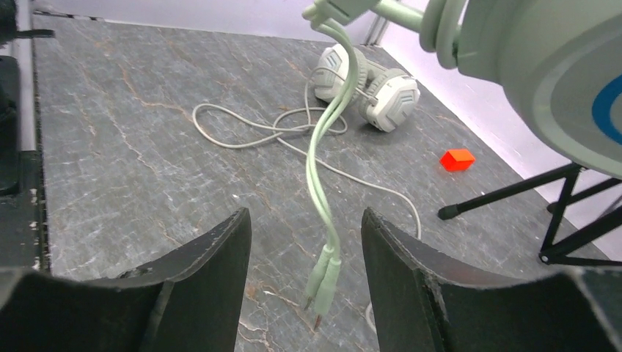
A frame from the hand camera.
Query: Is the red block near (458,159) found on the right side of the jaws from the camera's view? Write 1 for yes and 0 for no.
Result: 1
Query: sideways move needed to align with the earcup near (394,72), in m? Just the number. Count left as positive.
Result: -0.127
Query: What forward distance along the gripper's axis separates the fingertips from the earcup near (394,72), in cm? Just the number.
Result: 33.4
